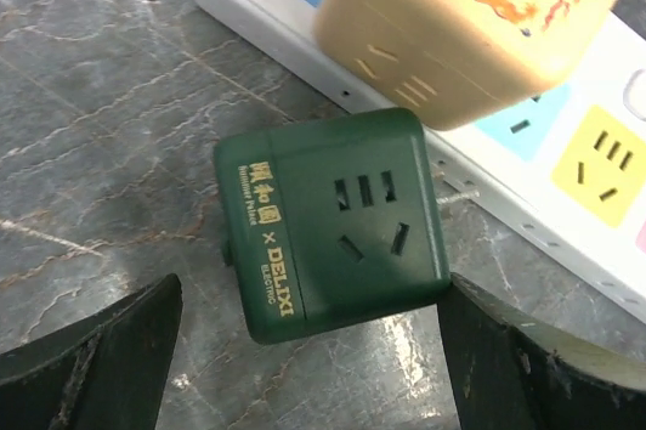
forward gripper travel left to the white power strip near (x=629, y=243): 2.3 centimeters
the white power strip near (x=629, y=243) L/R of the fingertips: right
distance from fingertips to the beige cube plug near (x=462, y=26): 8.6 centimeters
